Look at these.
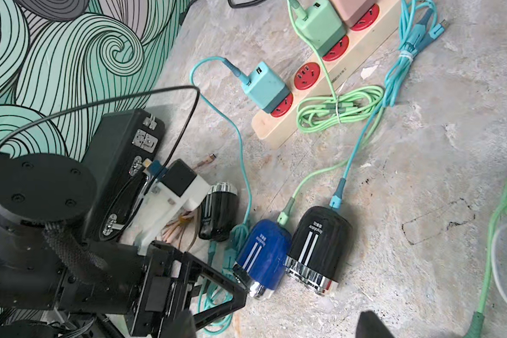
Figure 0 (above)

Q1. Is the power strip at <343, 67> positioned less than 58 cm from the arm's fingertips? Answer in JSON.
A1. {"answer": true}

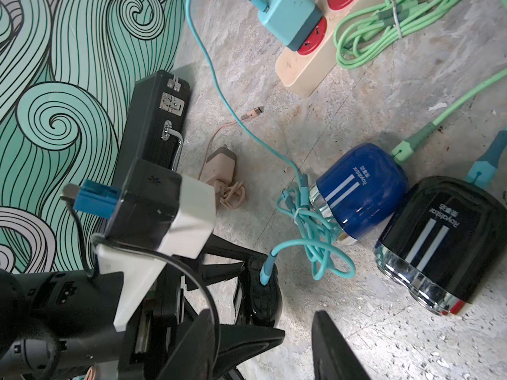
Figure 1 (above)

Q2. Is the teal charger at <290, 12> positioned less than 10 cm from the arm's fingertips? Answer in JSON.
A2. {"answer": false}

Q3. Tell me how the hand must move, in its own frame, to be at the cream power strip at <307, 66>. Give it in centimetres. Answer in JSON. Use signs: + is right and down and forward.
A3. {"right_cm": 4.4, "down_cm": -7.3, "forward_cm": 20.7}

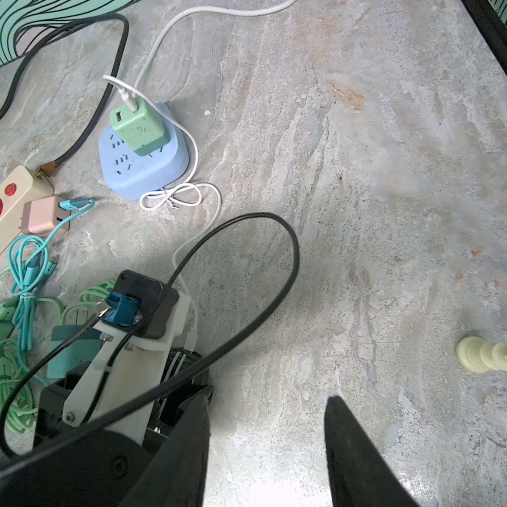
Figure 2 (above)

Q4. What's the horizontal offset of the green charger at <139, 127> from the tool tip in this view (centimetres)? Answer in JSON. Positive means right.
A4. {"right_cm": -13.1}

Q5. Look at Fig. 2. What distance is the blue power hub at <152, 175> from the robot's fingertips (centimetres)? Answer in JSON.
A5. {"answer_cm": 29.7}

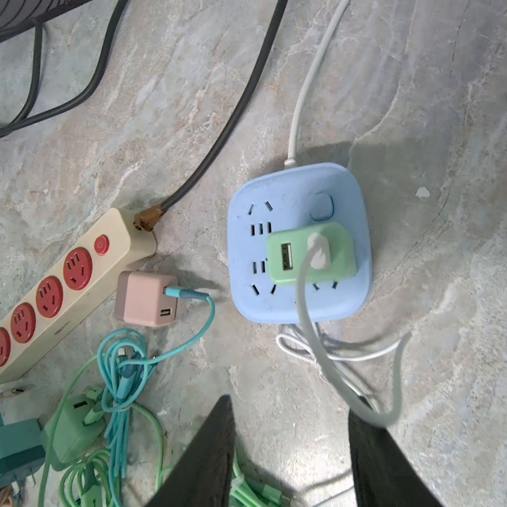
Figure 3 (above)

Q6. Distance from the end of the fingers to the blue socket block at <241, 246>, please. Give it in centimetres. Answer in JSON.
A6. {"answer_cm": 12.6}

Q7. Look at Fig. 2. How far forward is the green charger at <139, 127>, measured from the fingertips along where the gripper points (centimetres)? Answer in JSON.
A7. {"answer_cm": 25.7}

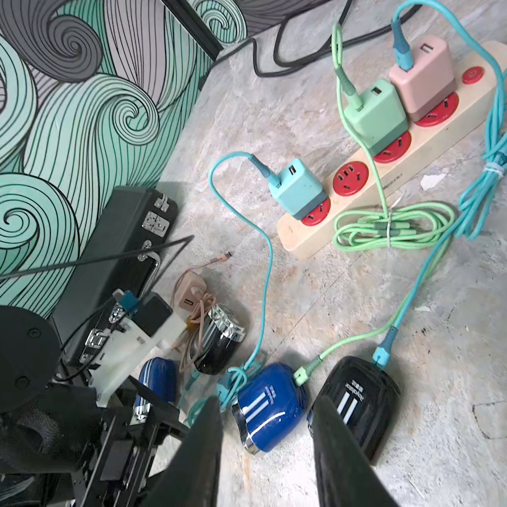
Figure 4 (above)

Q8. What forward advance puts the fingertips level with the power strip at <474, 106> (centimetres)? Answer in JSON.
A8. {"answer_cm": 20.3}

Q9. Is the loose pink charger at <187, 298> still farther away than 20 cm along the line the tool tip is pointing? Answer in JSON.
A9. {"answer": true}

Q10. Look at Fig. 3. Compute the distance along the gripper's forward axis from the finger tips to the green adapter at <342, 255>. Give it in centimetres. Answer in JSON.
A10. {"answer_cm": 7.0}

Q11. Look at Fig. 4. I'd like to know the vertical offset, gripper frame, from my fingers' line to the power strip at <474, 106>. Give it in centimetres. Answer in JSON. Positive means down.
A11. {"down_cm": -8.3}

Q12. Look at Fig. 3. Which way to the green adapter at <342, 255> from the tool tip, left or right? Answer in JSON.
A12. {"answer": "right"}

